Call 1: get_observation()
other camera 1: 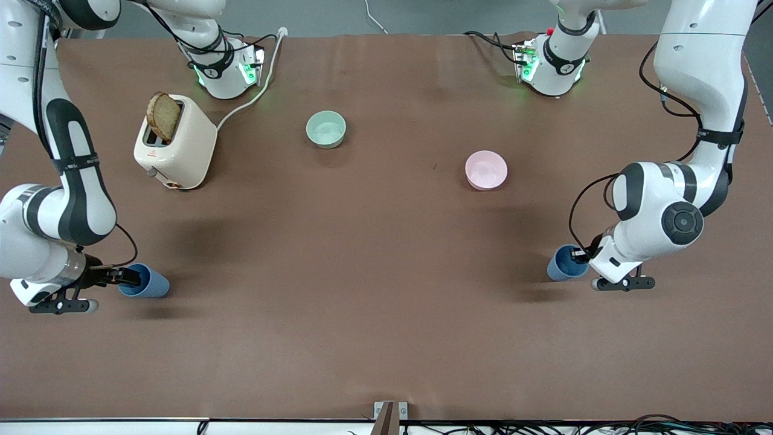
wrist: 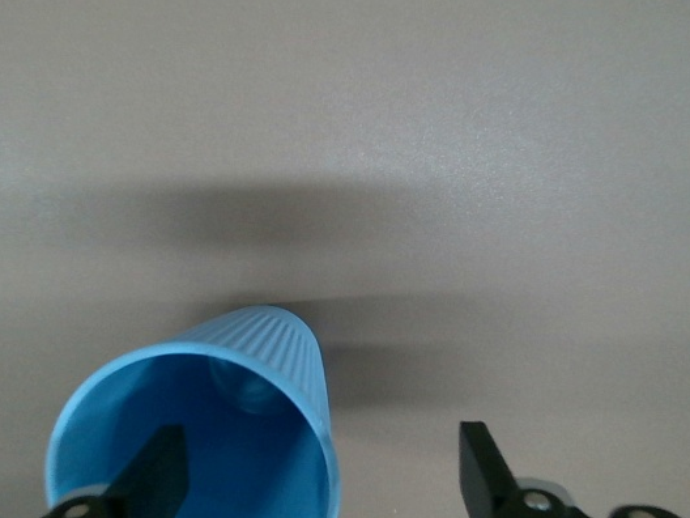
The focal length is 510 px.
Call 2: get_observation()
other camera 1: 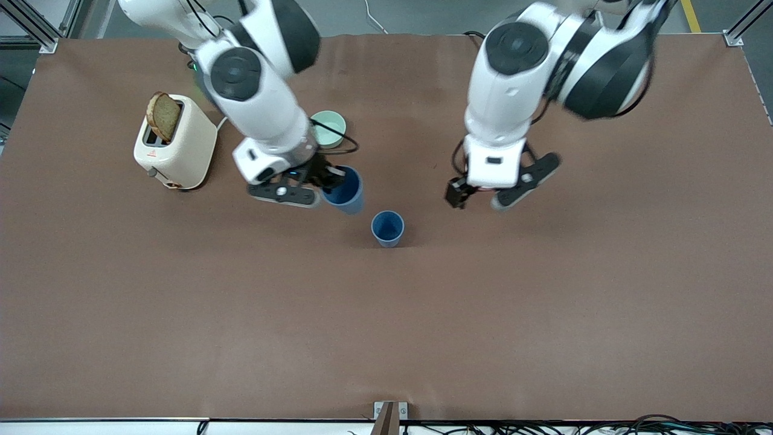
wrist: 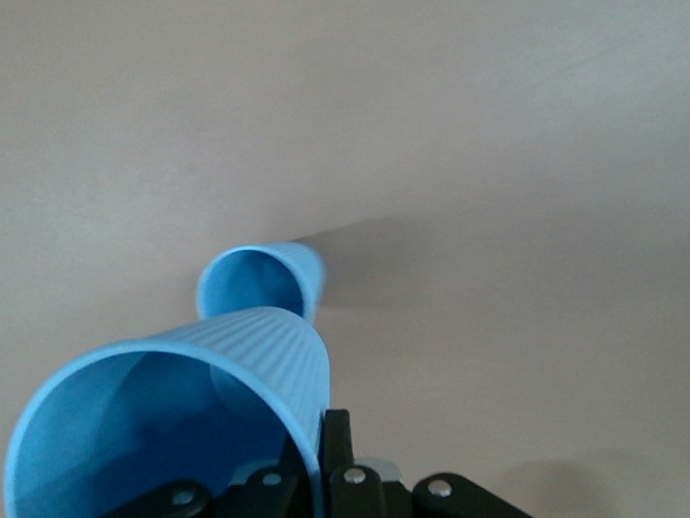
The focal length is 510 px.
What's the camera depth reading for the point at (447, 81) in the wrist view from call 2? It's roughly 40.7 cm from the lens.
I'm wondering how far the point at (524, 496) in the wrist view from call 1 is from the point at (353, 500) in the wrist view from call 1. Straight line: 16.8 cm.
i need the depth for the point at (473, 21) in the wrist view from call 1 It's roughly 22.1 cm from the lens.
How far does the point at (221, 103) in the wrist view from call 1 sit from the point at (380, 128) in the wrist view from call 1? That's roughly 7.3 cm.
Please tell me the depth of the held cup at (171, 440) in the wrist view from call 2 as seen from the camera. Maybe 19.2 cm.
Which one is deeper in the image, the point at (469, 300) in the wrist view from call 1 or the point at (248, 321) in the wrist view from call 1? I'd go with the point at (469, 300) in the wrist view from call 1.
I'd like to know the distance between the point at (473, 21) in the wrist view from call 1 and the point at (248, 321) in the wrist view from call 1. Looks like 16.2 cm.
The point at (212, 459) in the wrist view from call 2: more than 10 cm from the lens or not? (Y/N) Y
